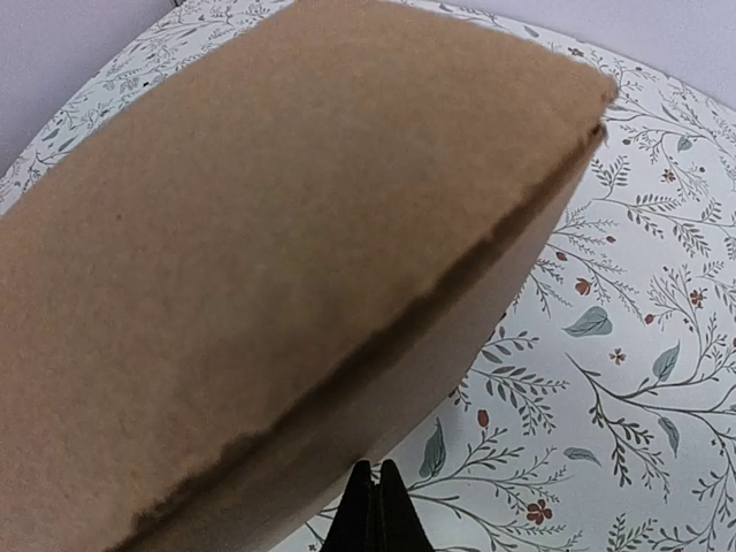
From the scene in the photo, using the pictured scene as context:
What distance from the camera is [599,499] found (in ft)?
0.543

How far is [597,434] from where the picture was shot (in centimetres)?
18.3

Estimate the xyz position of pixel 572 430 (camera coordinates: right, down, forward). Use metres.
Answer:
(0.112, 0.087, 0.186)

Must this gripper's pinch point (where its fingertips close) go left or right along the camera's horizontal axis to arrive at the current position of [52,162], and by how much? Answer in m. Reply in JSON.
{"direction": "left", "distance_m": 0.374}

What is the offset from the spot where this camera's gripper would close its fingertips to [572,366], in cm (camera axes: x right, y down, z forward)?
(11.6, 0.1, 10.9)

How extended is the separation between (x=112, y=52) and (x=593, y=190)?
69.8 centimetres

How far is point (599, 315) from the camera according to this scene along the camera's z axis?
0.214 meters

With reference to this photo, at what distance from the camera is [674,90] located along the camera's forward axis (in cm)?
31.2

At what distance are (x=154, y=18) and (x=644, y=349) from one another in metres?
0.804

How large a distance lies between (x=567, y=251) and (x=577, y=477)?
14.1cm

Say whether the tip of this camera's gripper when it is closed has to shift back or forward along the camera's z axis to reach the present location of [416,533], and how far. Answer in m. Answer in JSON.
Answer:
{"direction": "back", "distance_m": 0.032}

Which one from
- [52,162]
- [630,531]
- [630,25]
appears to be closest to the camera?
[630,531]

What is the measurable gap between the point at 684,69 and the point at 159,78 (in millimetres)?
621

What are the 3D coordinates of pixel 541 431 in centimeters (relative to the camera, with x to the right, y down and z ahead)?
(9.3, 8.6, 18.8)

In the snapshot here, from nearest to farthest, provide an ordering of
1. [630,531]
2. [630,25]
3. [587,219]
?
[630,531], [587,219], [630,25]

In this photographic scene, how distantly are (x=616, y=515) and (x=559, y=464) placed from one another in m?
0.051

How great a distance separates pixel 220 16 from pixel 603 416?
620 millimetres

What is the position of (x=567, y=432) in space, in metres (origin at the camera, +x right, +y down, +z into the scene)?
(0.109, 0.088, 0.185)

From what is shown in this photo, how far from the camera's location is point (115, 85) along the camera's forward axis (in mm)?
397

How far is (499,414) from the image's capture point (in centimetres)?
19.5

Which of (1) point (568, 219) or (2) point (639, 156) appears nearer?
(1) point (568, 219)

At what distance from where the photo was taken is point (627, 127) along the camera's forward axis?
286mm

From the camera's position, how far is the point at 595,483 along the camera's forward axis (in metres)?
0.170

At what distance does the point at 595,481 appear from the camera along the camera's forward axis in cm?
17.1

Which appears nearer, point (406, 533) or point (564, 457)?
point (406, 533)

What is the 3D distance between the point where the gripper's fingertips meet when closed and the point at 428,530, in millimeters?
115

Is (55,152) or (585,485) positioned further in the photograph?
(55,152)
